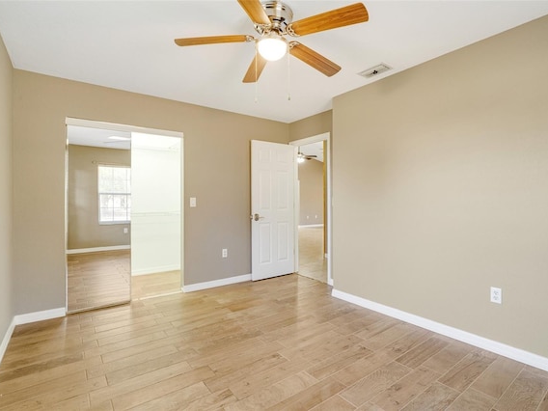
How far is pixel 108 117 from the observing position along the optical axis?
336 cm

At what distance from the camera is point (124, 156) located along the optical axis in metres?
3.72

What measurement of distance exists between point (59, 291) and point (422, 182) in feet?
13.0

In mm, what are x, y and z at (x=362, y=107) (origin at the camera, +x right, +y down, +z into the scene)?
(1039, -1149, 3244)

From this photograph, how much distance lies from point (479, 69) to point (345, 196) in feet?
5.83

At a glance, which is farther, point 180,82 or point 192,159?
point 192,159

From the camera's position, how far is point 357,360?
2162 mm

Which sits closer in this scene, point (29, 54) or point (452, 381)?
point (452, 381)

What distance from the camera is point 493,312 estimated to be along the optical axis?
2.23 metres

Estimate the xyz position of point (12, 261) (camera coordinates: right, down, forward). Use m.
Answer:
(-2.54, 0.55, 2.82)

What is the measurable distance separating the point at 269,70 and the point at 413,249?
7.58ft

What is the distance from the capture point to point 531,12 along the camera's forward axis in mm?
1907

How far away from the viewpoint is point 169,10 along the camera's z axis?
1979 mm

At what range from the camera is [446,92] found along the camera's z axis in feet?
8.21

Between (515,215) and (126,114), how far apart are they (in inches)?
160

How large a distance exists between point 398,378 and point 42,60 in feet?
13.4

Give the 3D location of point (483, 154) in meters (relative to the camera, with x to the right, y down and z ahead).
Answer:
(1.75, -0.42, 2.27)

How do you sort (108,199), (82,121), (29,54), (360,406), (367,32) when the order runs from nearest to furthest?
(360,406)
(367,32)
(29,54)
(82,121)
(108,199)

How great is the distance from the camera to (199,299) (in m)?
3.56

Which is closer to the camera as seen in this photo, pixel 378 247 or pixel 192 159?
pixel 378 247

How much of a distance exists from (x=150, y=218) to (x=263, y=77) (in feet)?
10.2

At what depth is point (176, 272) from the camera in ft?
16.0

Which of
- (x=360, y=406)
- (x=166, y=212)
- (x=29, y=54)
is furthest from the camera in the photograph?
(x=166, y=212)
